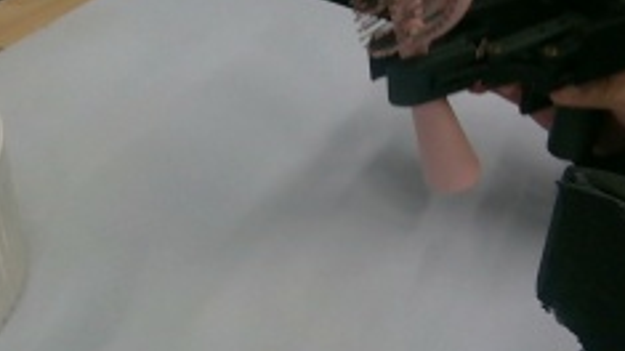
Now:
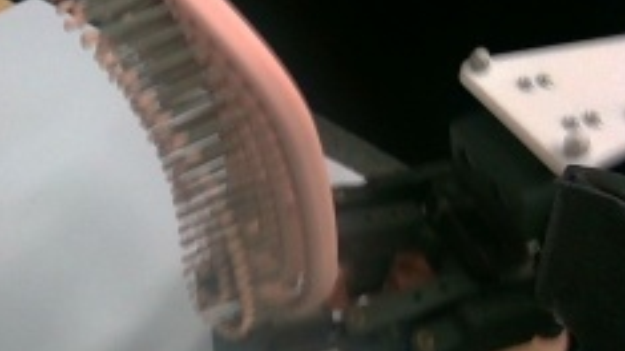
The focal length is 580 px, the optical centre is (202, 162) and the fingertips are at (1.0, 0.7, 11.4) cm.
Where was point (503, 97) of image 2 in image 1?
out of view
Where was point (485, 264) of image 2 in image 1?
[595, 0]
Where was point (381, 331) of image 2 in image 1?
[515, 55]
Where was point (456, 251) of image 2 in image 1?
[570, 4]
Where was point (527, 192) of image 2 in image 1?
out of view
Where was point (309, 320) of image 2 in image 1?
[459, 51]
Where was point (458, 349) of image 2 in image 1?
[579, 58]
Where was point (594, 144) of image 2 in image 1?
out of view
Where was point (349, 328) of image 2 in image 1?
[489, 56]
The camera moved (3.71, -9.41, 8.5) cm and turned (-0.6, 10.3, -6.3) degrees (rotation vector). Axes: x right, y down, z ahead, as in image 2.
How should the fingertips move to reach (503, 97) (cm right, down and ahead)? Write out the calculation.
In image 1: out of view, so can't triangulate
Estimated depth ≈ 18.2 cm
Right of the camera ≈ 9.6 cm
Down from the camera ≈ -2.1 cm
Offset = (right, down, depth) - fingertips = (9.6, -2.1, 18.2) - (1.0, 0.7, 11.4) = (8.6, -2.8, 6.8) cm
Would the fingertips close on that exact spot? no
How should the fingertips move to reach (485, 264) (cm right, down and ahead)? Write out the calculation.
In image 1: (595, 0)
Lens distortion: small
With the camera's turn undone = (595, 0) rotated by (0.6, -10.3, 6.3) degrees = (473, 44)
Disparity in y = 44 - 264 = -220 px
Pixels from centre = 44 - 162 = -118 px
Depth = (focal length · move down - pixels from centre · move ahead) / disparity = (580 · (-9.41) - (-118) · 8.5) / (-220) = (-5457.8 - (-1003)) / (-220) = -4454.8 / (-220) = 20.2 cm
Right of the camera = (x - centre x) · depth / focal length = (485 - 202) · 20.2 / 580 = 9.9 cm
Down from the camera = (y - centre y) · depth / focal length = (264 - 162) · 20.2 / 580 = 3.6 cm
Offset = (right, down, depth) - fingertips = (9.9, 3.6, 20.2) - (1.0, 0.7, 11.4) = (8.9, 2.9, 8.8) cm
Would the fingertips close on that exact spot? no
